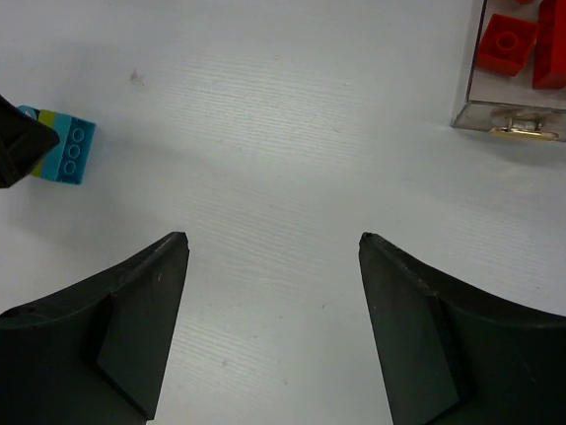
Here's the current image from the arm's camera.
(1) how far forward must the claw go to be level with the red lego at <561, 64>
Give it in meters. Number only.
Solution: 0.141
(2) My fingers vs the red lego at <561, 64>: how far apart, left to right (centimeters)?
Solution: right by 18.6
